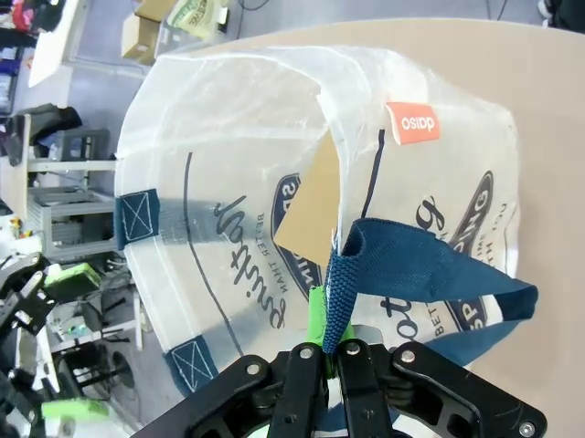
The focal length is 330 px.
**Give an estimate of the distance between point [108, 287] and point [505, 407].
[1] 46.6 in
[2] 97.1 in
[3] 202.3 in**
2

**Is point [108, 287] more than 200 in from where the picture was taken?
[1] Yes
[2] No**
2

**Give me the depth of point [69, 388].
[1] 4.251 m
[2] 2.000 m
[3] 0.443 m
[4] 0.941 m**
2

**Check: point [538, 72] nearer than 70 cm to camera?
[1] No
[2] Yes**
2

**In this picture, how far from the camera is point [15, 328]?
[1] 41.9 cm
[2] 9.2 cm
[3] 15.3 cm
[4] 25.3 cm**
3

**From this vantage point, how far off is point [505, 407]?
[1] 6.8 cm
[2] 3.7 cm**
1

